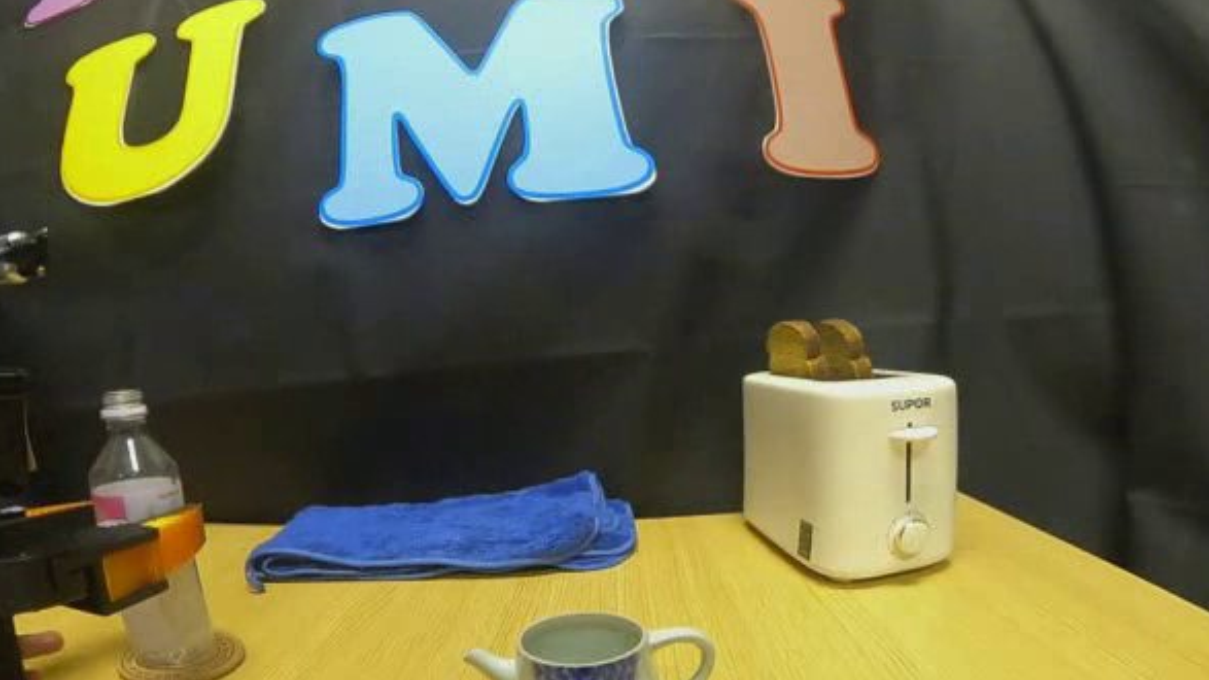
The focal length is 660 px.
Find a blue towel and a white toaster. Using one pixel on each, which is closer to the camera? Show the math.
Blue towel: at (559, 522), depth ≈ 57.3 cm
White toaster: at (851, 439), depth ≈ 41.8 cm
Comparison: 41.8 < 57.3
Answer: white toaster
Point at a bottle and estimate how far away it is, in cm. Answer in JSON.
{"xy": [139, 470], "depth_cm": 34.1}
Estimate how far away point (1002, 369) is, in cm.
59.2
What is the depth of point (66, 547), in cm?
25.0
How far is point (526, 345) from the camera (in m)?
0.66
